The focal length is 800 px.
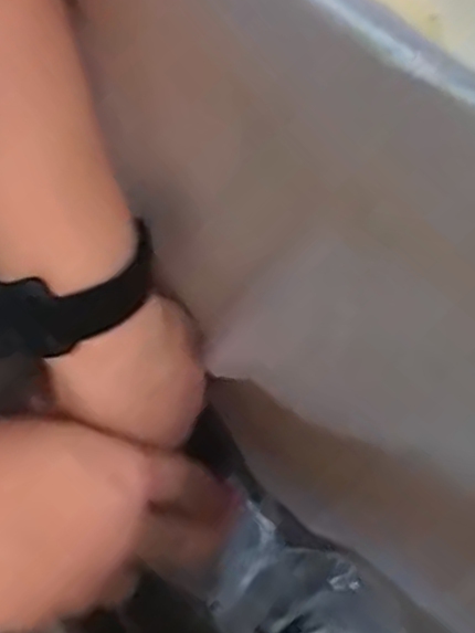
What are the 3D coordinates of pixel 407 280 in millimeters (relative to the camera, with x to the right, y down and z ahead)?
(40, -9, 188)

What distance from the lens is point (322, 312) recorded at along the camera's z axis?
24.1 cm

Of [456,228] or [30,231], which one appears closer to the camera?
[456,228]

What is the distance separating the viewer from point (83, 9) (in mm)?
269

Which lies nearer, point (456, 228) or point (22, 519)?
point (456, 228)

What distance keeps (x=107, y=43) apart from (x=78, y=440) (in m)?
0.149

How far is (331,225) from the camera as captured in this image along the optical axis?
203 millimetres

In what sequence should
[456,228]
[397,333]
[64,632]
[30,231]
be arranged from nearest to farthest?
1. [456,228]
2. [397,333]
3. [30,231]
4. [64,632]

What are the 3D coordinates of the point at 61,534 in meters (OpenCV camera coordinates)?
(-0.063, 0.076, 0.297)

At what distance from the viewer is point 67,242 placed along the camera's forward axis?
28.2 centimetres

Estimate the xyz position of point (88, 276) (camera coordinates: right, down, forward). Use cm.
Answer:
(-5.4, -1.5, 29.4)

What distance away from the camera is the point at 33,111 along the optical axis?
0.258 m

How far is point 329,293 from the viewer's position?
0.228 metres

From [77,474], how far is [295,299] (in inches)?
4.49

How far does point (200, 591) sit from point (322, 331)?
231 mm

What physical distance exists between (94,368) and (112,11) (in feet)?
0.462

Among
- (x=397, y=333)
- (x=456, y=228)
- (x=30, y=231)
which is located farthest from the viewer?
(x=30, y=231)

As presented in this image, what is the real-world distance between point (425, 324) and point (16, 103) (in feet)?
0.495

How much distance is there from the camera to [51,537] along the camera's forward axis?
0.294 meters

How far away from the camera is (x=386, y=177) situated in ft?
0.579

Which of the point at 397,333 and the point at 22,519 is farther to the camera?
the point at 22,519

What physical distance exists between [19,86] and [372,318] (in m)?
0.136

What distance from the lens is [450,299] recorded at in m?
0.179
